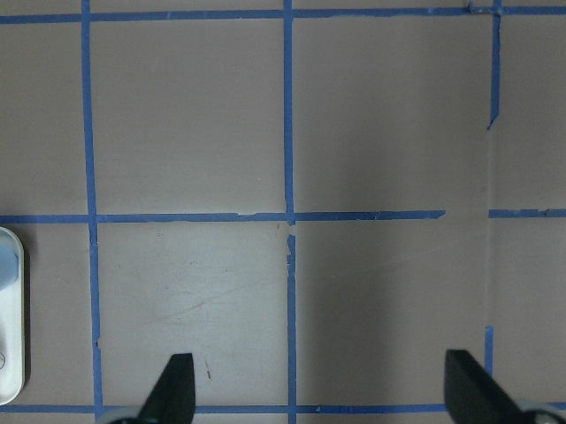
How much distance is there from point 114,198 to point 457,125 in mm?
419

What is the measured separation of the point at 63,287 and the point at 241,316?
22.3cm

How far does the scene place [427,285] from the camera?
49.6 centimetres

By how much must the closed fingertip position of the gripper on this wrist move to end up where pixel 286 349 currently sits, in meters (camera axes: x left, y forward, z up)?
(0.012, 0.343, -0.109)

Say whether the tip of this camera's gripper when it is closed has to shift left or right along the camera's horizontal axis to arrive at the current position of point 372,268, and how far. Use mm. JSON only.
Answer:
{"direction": "right", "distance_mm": 93}

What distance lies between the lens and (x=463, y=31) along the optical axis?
479 millimetres

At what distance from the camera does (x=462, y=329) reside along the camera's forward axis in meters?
0.499

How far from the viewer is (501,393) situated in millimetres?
114

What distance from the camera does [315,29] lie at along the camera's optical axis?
0.481 m

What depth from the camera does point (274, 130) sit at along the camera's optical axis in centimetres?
48.9

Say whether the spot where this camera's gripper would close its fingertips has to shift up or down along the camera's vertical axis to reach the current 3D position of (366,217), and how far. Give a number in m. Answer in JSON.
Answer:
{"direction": "up", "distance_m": 0.053}

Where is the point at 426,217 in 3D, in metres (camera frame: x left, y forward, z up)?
(-0.169, 0.492, -0.005)

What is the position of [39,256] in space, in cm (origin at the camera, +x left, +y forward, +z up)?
(30.2, 50.2, -5.3)

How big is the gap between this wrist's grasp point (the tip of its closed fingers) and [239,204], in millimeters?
348

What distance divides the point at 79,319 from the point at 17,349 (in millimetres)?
83

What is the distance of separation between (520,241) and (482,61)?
0.718ft

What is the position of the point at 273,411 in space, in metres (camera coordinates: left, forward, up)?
(0.015, 0.507, -0.245)

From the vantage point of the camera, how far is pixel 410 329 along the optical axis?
0.499 metres

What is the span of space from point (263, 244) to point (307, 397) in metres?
0.197

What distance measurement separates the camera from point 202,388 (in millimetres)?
508

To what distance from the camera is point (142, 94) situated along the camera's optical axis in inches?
19.23

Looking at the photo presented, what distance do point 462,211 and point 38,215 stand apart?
20.20 inches
